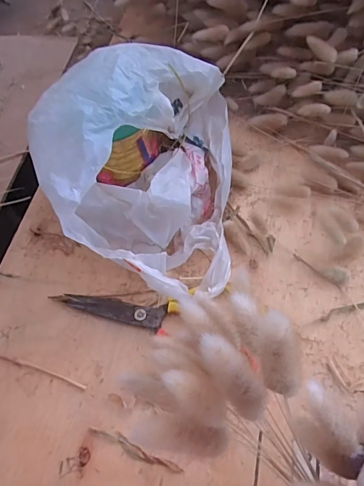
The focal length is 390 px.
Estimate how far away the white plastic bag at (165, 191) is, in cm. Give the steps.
Endpoints: (164, 46), (164, 296)
Physical size ≈ 25.8 cm
Size in pixels = 296 - 46 = 250 px
Depth = focal length * physical size / size in pixels = 390 * 25.8 / 250 = 40.2 cm
